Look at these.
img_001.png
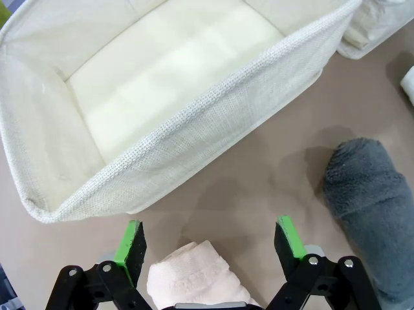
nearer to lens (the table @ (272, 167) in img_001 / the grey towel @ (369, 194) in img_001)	the grey towel
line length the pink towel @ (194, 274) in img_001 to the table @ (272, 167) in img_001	13 centimetres
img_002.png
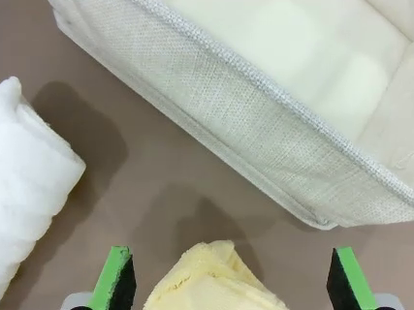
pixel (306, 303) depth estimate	24 centimetres
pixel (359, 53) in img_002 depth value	27 centimetres
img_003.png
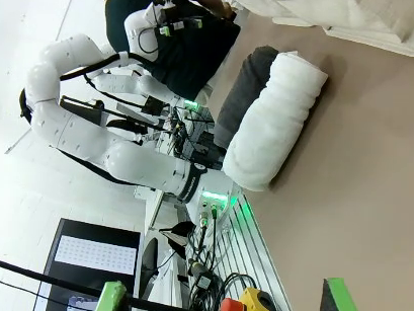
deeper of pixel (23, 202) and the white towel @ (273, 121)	pixel (23, 202)
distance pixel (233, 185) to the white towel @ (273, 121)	62 centimetres
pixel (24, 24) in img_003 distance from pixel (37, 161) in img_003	179 centimetres
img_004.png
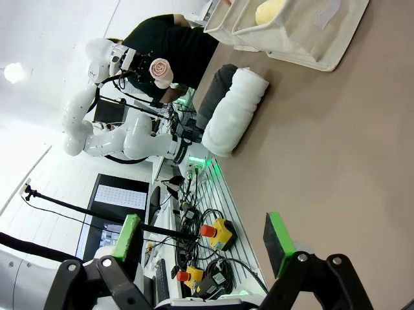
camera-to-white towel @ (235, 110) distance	50 centimetres
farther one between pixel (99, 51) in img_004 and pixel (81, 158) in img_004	pixel (81, 158) in img_004
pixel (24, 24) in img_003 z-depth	409 centimetres
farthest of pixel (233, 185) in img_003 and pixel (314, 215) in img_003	pixel (233, 185) in img_003
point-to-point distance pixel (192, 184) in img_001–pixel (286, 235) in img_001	14 centimetres
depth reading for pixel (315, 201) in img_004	30 centimetres
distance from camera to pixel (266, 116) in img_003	52 centimetres
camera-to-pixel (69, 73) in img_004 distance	388 centimetres
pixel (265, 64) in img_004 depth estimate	56 centimetres
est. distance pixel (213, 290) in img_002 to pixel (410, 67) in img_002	24 centimetres
